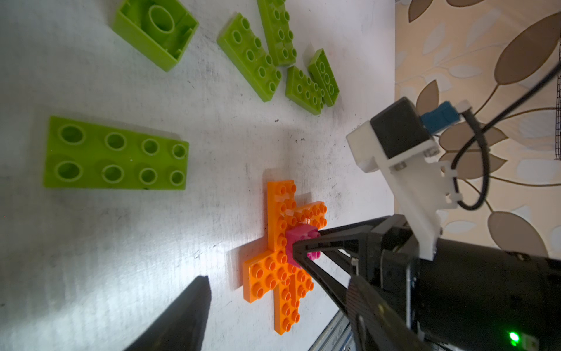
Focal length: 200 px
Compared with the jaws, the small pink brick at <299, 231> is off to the right.
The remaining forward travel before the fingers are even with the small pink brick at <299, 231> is 3.8 inches.
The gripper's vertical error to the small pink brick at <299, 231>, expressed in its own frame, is 2.1 inches down.
